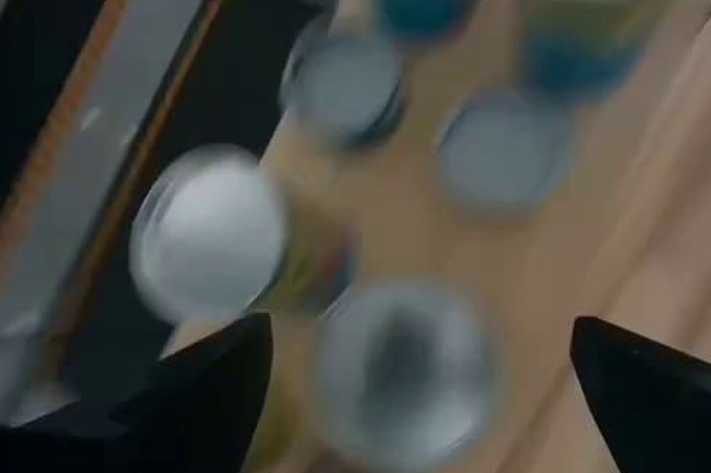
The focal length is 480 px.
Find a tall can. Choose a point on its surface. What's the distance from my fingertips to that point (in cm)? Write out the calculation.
Where the fingertips would meet: pixel (434, 342), depth ≈ 11.0 cm
Tall can: pixel (586, 25), depth ≈ 19.7 cm
Forward = object depth - fingertip depth = 19.7 - 11.0 = 8.7 cm
Right of the fingertips ≈ 7.2 cm
Down from the fingertips ≈ -11.7 cm
Distance = √(forward² + right² + down²) = √(8.7² + 7.2² + (-11.7)²) = 16.3 cm
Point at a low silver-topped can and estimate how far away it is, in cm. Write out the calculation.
Location: (343, 82)
Opposite edges: (286, 68), (402, 106)
Size in the image = √((402 - 286)² + (106 - 68)²) = 122 px
Real size ≈ 6.5 cm
Depth = focal length × real size / size in the image = 480 × 6.5 / 122 = 25.6 cm
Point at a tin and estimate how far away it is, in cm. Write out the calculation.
Location: (506, 137)
Opposite edges: (438, 152), (570, 152)
Size in the image = 570 - 438 = 132 px
Real size ≈ 6.1 cm
Depth = focal length × real size / size in the image = 480 × 6.1 / 132 = 22.2 cm
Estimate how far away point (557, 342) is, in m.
0.38
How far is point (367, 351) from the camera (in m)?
0.27
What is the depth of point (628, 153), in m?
0.24
